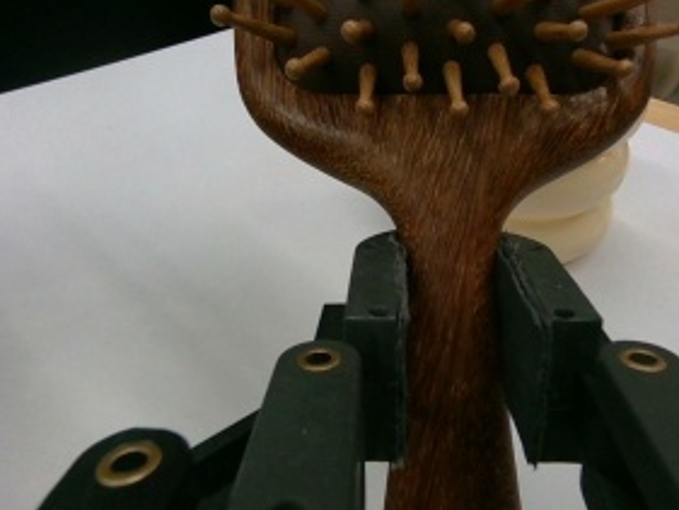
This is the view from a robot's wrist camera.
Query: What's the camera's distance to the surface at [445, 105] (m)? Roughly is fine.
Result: 0.08
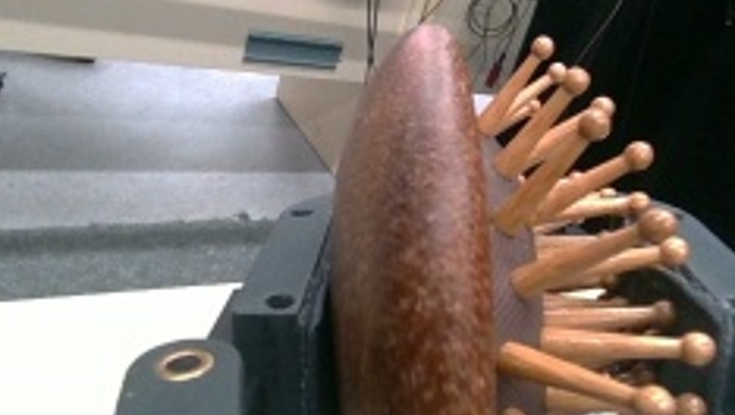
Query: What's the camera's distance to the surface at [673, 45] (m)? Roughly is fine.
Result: 1.31
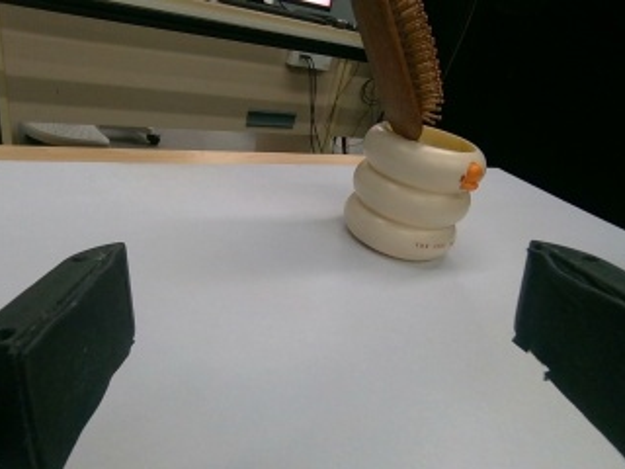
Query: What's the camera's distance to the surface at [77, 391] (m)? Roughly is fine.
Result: 0.07
